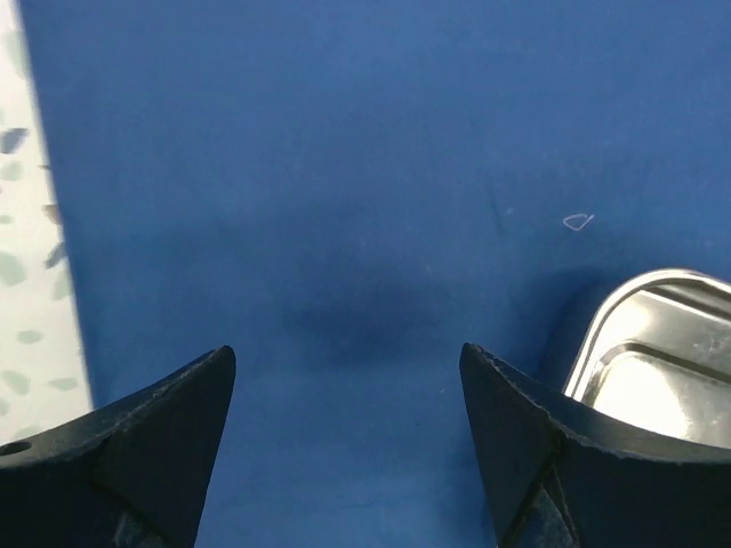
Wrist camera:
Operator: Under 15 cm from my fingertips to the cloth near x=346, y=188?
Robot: Yes.
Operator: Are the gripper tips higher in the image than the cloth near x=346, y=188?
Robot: No.
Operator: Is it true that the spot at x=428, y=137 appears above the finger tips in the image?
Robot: Yes.
